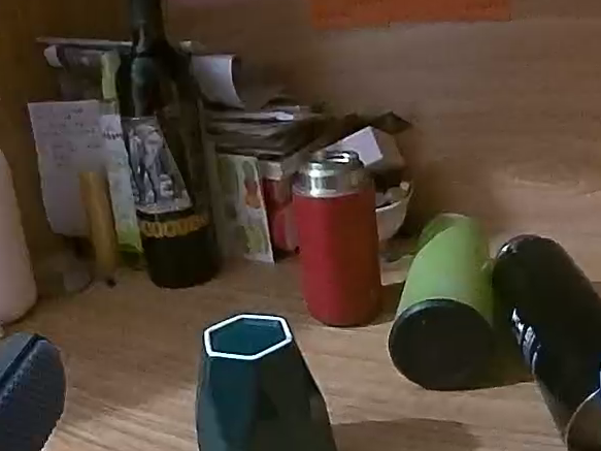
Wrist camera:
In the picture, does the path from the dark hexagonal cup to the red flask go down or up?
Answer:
up
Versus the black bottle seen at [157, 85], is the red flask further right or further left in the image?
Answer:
right
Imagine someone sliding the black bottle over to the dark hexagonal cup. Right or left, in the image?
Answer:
right
